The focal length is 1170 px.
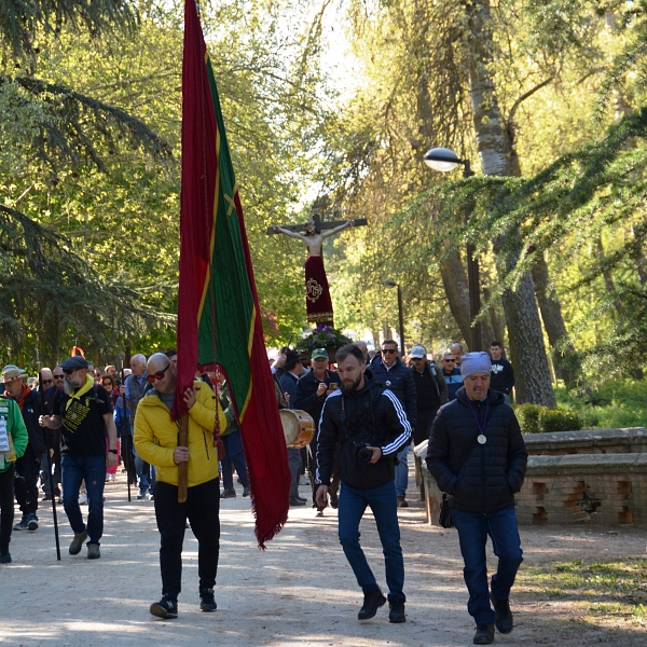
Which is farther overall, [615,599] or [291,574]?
[291,574]

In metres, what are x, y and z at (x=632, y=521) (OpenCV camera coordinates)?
(3.35, 2.14, 12.64)

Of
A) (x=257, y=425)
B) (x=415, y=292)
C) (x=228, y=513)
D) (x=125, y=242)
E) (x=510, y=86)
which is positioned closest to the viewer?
(x=257, y=425)

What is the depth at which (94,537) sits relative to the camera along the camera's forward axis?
12.0 m

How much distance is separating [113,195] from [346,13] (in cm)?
1020

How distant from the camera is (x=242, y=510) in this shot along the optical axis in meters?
15.2

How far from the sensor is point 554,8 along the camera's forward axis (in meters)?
10.5

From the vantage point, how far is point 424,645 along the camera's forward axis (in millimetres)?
7348

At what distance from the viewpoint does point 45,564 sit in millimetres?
11594

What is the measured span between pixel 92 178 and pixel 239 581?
20677 mm

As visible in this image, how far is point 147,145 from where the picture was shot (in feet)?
70.5

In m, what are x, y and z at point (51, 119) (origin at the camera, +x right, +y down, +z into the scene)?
(-4.62, -3.47, 19.78)

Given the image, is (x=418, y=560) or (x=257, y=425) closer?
(x=257, y=425)

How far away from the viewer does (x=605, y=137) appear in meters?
9.99

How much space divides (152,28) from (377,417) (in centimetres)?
2393

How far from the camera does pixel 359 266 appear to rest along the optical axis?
36.4 meters

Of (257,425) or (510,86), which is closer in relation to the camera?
(257,425)

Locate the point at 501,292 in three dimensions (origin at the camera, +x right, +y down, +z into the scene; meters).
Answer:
(1.68, -0.29, 11.01)

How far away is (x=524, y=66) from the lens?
915 inches

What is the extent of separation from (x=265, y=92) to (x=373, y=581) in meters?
24.8

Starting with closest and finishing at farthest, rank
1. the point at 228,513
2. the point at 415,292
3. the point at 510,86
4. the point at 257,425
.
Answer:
the point at 257,425, the point at 228,513, the point at 510,86, the point at 415,292

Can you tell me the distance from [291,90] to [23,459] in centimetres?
1867

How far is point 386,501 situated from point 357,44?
18173 millimetres
